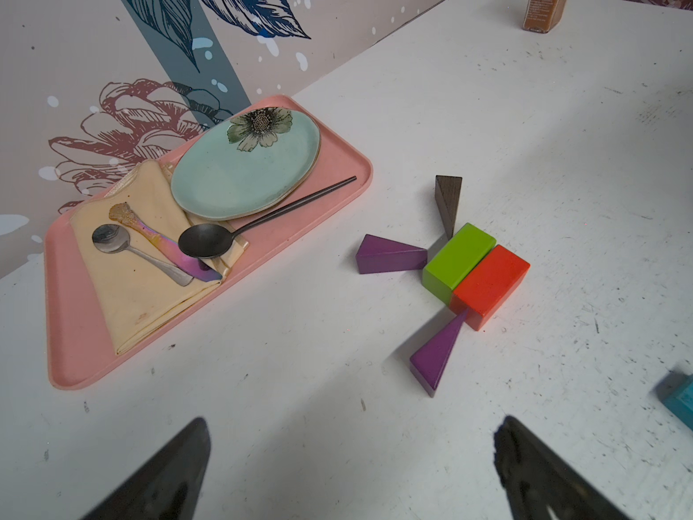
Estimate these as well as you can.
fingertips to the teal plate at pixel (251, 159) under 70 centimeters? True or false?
true

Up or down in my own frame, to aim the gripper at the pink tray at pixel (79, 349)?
down

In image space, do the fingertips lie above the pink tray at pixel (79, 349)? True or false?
false

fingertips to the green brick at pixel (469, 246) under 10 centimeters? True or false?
false

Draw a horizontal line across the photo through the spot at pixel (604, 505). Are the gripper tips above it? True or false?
true

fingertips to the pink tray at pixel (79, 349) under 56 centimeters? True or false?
true

